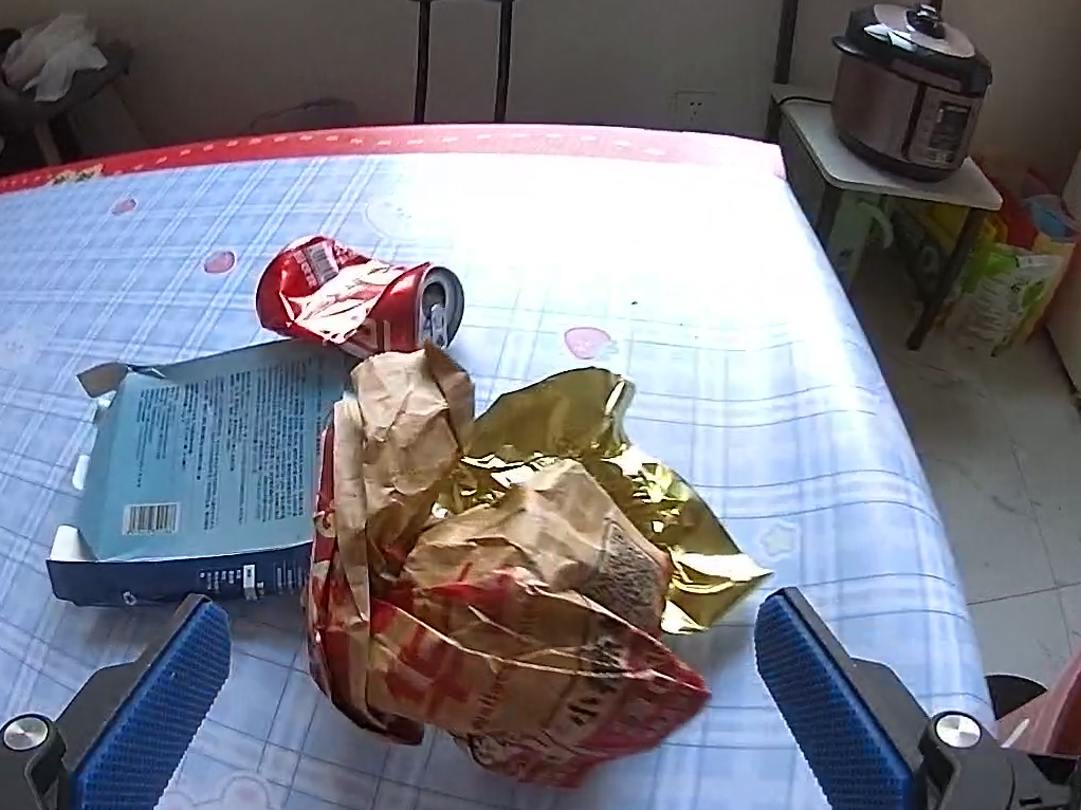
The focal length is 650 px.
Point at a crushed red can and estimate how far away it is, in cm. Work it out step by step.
Pixel: (324, 290)
Edges: (261, 276), (459, 326)
Size in the image = sqrt((459 - 261)**2 + (326 - 276)**2) = 204 px
Physical size ~ 10.7 cm
Depth = focal length * physical size / size in the image = 650 * 10.7 / 204 = 34.1 cm
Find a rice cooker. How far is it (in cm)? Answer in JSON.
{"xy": [912, 85], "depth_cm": 75.7}
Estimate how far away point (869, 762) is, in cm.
6.5
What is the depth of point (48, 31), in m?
0.887
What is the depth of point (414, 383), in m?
0.228
